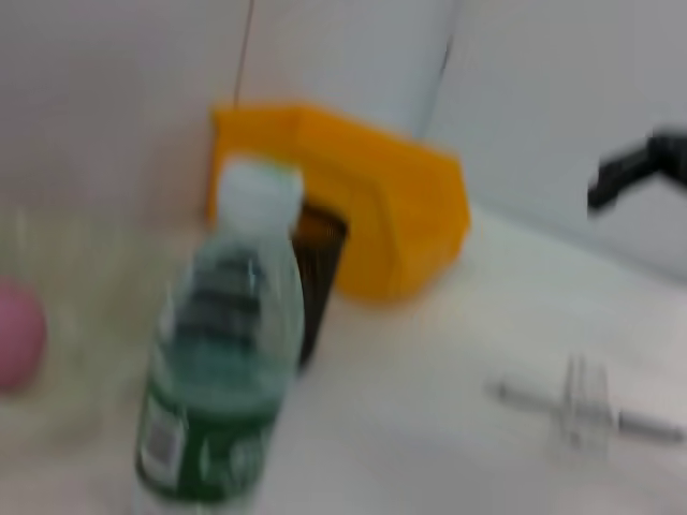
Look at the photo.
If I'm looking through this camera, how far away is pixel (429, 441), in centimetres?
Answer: That's 40.4 cm.
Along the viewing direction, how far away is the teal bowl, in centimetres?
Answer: This image doesn't seem to have a teal bowl in it.
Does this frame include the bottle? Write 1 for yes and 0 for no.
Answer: 1
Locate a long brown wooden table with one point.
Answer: The camera can't see the long brown wooden table from here.
